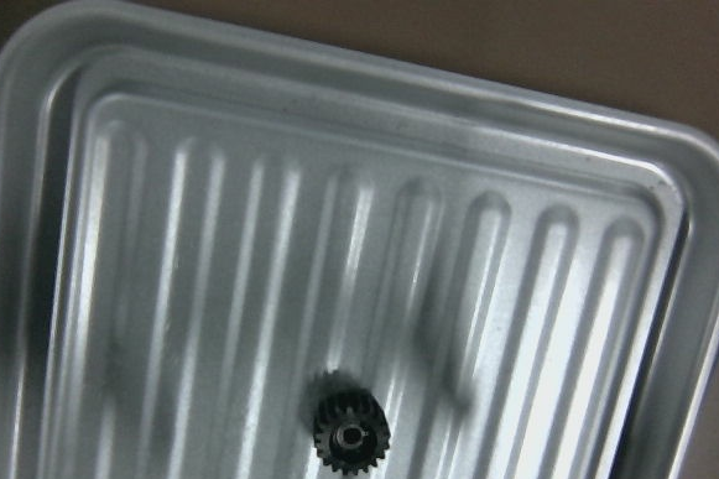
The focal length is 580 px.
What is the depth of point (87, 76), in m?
0.148
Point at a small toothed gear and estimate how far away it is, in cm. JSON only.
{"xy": [349, 423], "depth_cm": 16.2}
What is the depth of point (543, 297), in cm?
17.0
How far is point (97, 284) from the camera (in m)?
0.158
